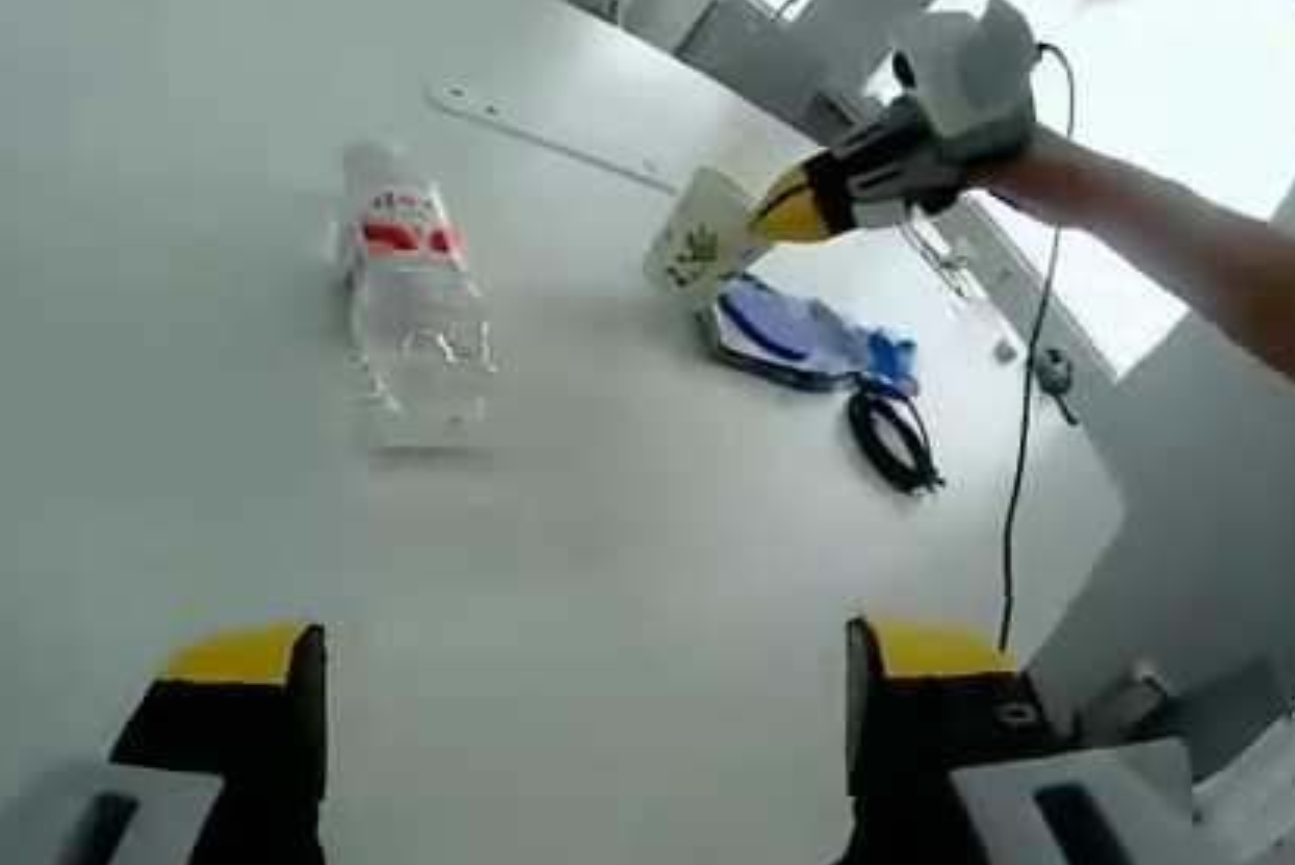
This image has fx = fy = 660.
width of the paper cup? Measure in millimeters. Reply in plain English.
Probably around 61 mm.
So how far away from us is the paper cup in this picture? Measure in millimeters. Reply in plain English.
Its depth is about 413 mm.
